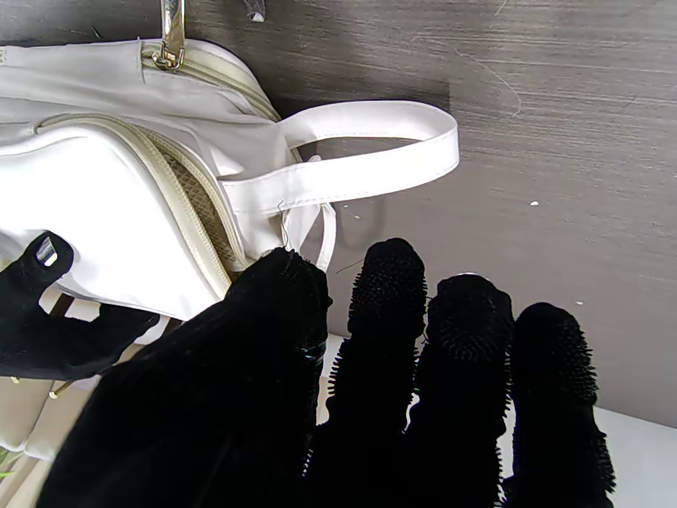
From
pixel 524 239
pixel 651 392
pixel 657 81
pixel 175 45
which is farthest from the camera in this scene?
pixel 651 392

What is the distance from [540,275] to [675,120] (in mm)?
144

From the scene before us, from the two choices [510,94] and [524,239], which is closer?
[510,94]

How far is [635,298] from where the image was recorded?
26.2 cm

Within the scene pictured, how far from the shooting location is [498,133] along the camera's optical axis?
0.599 feet

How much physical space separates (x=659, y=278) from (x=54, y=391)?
0.785 meters

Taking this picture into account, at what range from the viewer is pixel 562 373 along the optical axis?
0.290ft

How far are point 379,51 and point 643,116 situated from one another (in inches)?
4.25

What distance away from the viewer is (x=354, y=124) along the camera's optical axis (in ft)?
0.623

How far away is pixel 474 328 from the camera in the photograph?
0.087 meters

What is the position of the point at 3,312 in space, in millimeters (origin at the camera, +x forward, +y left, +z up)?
(228, 202, -35)

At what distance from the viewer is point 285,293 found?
0.081 metres

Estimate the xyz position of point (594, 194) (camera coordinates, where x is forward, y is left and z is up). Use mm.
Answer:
(194, -128, 30)

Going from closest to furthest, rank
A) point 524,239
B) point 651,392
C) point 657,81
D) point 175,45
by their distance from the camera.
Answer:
1. point 657,81
2. point 175,45
3. point 524,239
4. point 651,392

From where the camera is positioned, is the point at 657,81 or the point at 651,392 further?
the point at 651,392

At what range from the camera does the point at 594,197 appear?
19.6 centimetres

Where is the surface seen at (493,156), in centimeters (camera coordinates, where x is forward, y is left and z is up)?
(19.5, -7.8, 4.8)

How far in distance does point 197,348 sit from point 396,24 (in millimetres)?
145

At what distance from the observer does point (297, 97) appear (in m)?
0.204

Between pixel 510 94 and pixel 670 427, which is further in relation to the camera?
pixel 670 427

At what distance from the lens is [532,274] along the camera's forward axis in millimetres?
279

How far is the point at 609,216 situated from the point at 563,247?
3.9 cm

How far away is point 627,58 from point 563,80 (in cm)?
2.0
